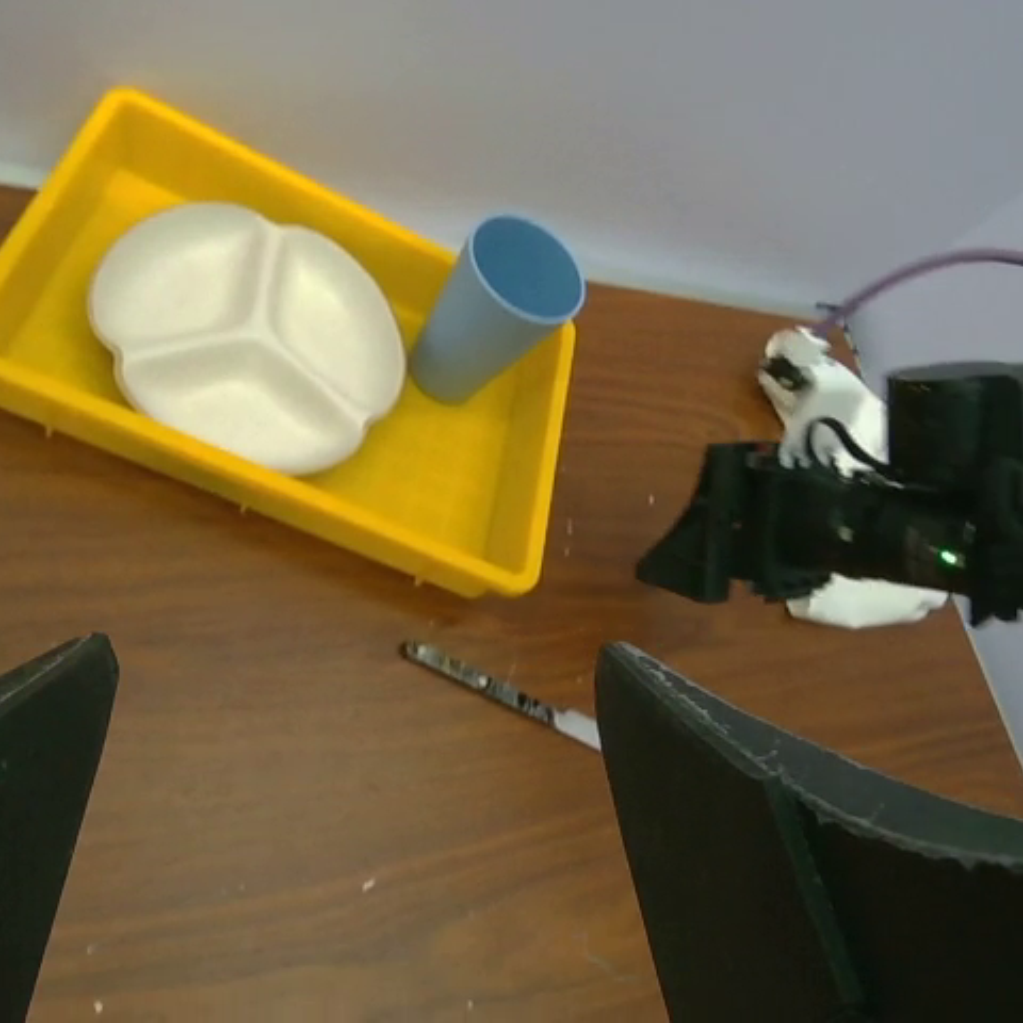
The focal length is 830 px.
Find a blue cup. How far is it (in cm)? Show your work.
Pixel: (484, 320)
Opposite edges: (454, 269), (521, 354)
Apparent size = √((521 - 454)² + (354 - 269)²) = 108 px
Real size ≈ 7.1 cm
Depth = focal length × real size / apparent size = 830 × 7.1 / 108 = 54.6 cm
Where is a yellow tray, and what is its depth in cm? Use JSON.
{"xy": [442, 495], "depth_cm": 60.1}
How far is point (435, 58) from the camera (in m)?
0.57
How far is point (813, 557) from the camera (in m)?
0.49
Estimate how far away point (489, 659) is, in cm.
56.5
